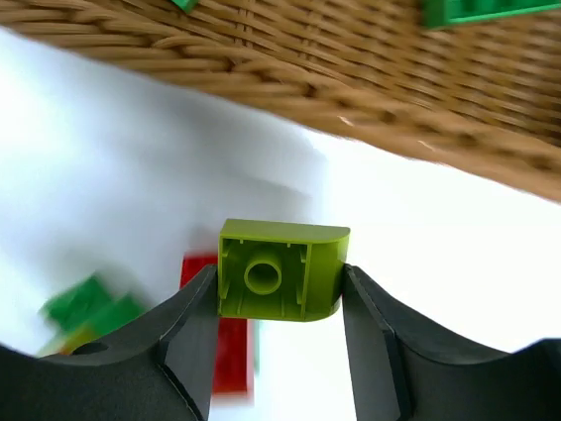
depth at point (x=221, y=280) (millimeters) = 131
point (x=433, y=65) camera distance (millimeters) = 170
range to point (x=56, y=182) (millimeters) = 193
point (x=508, y=309) camera depth (millimeters) = 202
camera range to point (x=68, y=277) (millimeters) = 205
point (x=282, y=192) distance from viewpoint (millimeters) = 191
